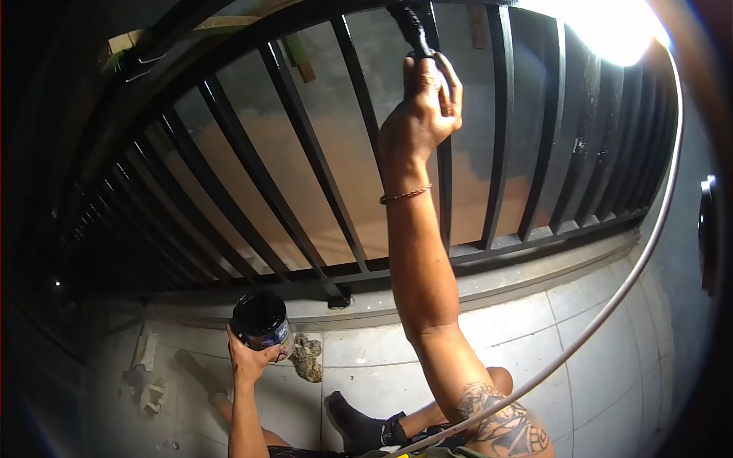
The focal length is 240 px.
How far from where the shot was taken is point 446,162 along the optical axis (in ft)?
1.084

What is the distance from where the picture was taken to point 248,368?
0.329 m

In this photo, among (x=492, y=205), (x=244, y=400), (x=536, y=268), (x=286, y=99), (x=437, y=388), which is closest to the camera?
(x=437, y=388)

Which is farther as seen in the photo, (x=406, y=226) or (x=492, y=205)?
(x=492, y=205)

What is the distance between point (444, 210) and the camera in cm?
41.2

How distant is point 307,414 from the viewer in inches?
23.30

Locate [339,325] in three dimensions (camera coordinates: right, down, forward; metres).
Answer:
(-0.060, 0.305, 0.765)

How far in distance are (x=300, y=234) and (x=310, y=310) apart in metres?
0.318

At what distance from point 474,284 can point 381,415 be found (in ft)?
1.535

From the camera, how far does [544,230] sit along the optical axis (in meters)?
0.471

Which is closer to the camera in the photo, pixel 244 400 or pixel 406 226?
pixel 406 226

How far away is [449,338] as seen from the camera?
0.251 m

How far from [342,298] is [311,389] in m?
0.346

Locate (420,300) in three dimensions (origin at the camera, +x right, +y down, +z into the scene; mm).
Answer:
(75, 77, 268)

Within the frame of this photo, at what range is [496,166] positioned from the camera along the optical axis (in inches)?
13.70

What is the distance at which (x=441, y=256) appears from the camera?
0.259m

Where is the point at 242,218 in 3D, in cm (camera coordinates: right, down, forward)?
(-24.0, -3.5, 44.7)

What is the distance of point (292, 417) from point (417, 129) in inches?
33.54

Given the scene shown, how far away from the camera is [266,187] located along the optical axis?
1.247 feet

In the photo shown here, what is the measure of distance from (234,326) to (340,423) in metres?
0.461

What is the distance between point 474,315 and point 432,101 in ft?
2.246

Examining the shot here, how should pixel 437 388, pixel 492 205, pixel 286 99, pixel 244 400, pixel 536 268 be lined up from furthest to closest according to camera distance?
pixel 536 268, pixel 492 205, pixel 244 400, pixel 286 99, pixel 437 388
